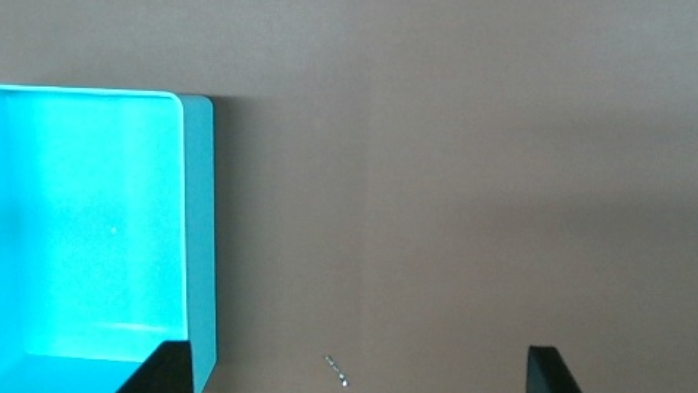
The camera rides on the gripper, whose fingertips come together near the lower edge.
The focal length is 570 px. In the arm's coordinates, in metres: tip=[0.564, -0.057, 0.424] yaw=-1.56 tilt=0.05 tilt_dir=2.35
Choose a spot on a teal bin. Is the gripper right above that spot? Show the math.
Teal bin: at (203, 245)
Spot straight below the gripper: (401, 171)
Offset right in the picture ≈ -0.199 m
Offset up in the picture ≈ -0.067 m
Picture right, in the arm's axes = (cos(yaw), sin(yaw)) = (cos(-1.56), sin(-1.56)) = (0.011, -1.000)
Picture up, in the arm's axes = (-sin(yaw), cos(yaw)) = (1.000, 0.011)
Move = offset right · picture right + offset up · picture up = -0.199 · (0.011, -1.000) + (-0.067) · (1.000, 0.011) = (-0.069, 0.198) m
Goal = tip + move = (0.564, -0.057) + (-0.069, 0.198) = (0.495, 0.141) m
Distance to move = √((-0.069)² + 0.198²) = 0.210 m
Lined up (within 0.02 m)? 0.210 ≥ 0.02, so no
